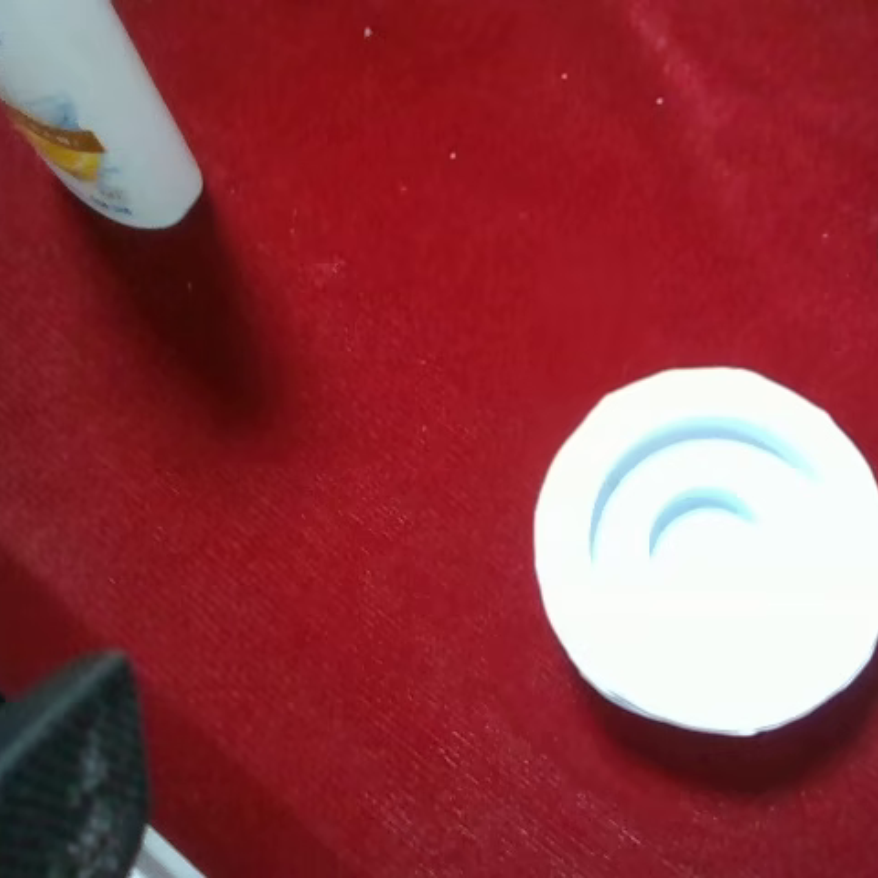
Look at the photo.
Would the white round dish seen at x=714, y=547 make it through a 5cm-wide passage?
No.
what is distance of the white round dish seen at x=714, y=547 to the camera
Around 33.2cm.
